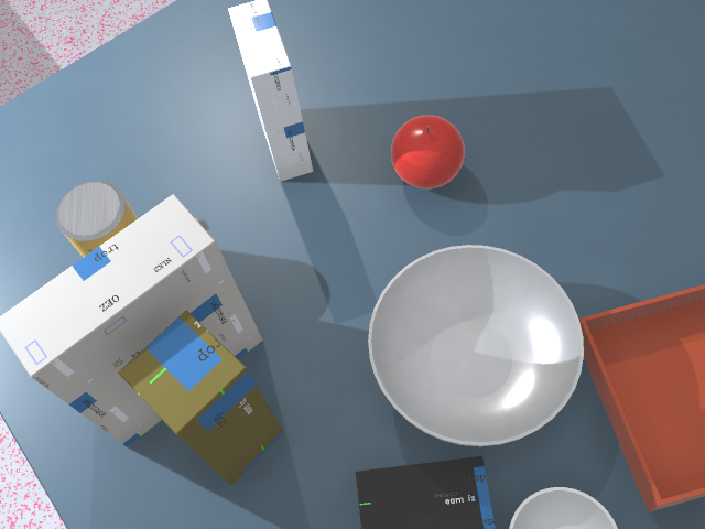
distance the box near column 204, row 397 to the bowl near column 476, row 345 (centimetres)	30.7
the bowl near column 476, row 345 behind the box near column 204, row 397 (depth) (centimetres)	20.0
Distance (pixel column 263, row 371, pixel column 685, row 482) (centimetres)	40.7
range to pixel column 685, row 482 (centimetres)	71.4
